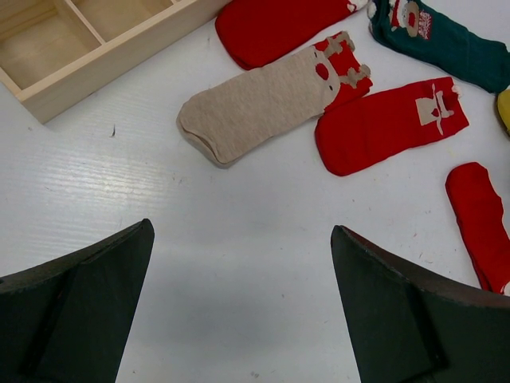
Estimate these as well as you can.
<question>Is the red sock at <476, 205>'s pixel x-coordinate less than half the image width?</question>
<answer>no</answer>
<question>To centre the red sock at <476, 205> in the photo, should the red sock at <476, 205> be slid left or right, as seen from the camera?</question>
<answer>left</answer>
